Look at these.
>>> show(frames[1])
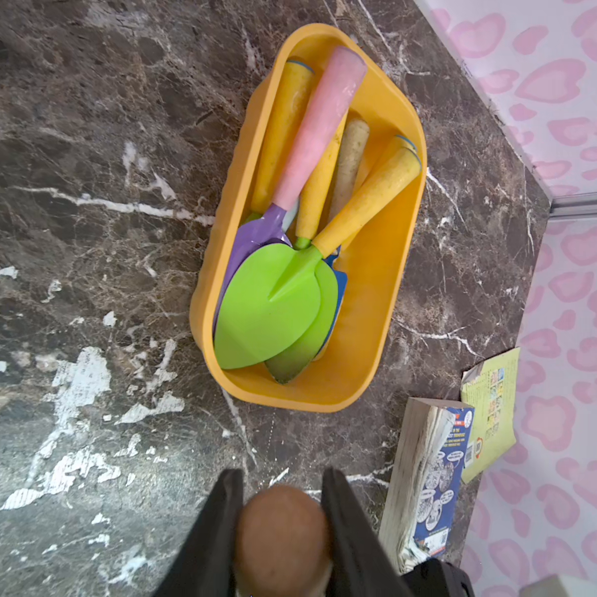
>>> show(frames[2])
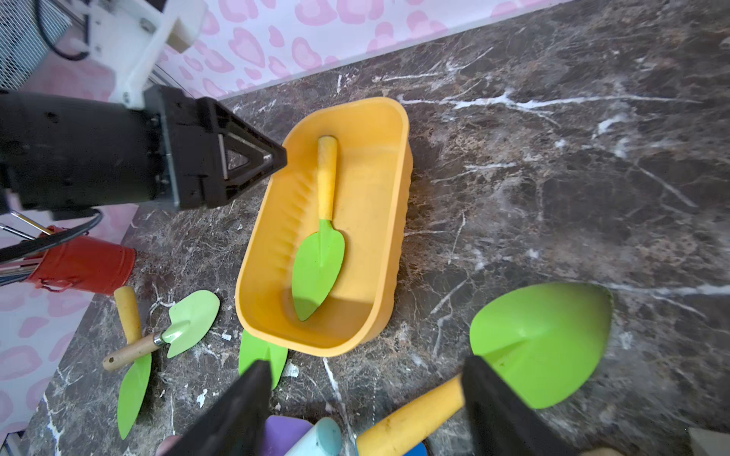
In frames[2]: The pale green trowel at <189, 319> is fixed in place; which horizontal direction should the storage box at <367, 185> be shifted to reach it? Left
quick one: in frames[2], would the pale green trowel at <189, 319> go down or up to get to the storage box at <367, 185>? Up
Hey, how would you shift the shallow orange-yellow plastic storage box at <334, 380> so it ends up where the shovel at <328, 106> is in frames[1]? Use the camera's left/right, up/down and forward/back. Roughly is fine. 2 cm to the left, then 19 cm up, then 7 cm back
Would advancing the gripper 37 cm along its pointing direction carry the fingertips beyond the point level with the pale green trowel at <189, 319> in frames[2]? Yes
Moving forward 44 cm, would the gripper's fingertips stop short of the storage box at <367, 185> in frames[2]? No
